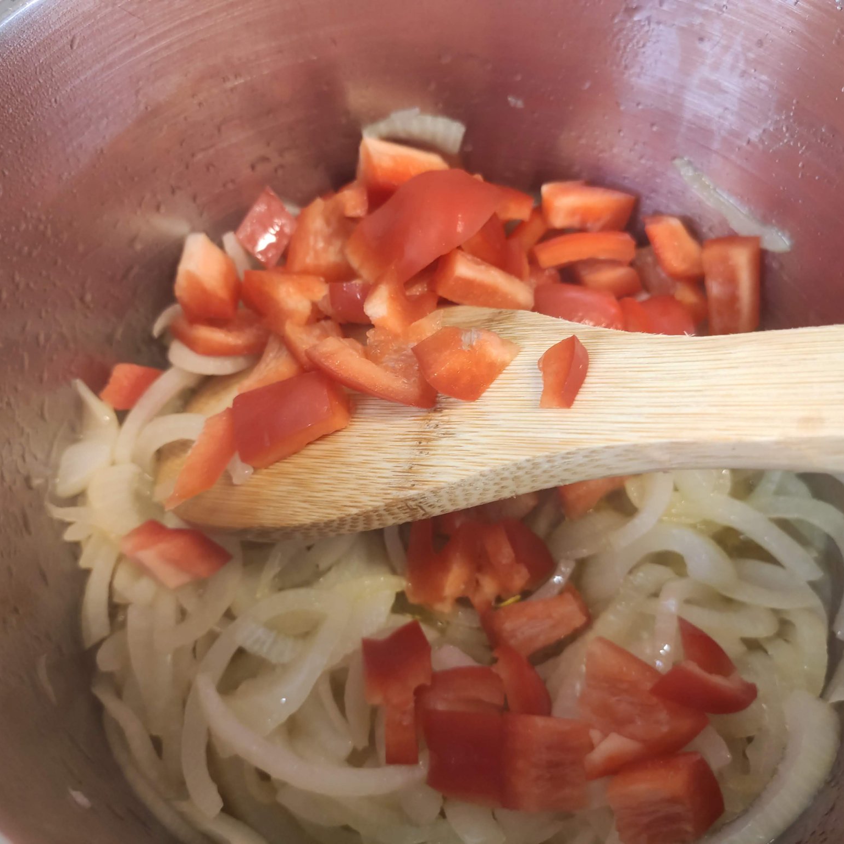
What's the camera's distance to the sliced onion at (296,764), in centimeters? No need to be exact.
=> 21
